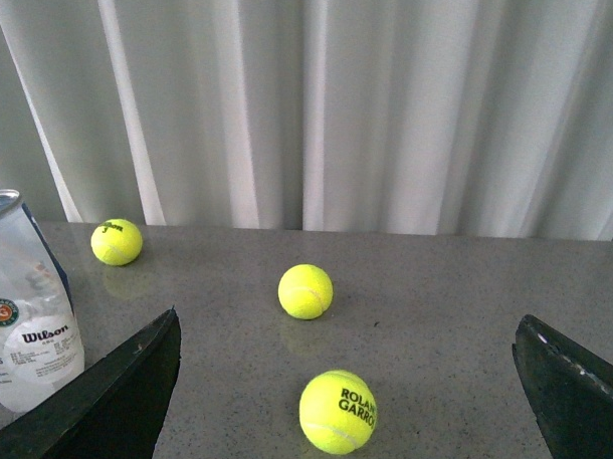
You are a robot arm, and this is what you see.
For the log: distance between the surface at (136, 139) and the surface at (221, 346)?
36.7 cm
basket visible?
no
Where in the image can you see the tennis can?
(26, 300)
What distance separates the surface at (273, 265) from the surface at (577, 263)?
48.1 cm
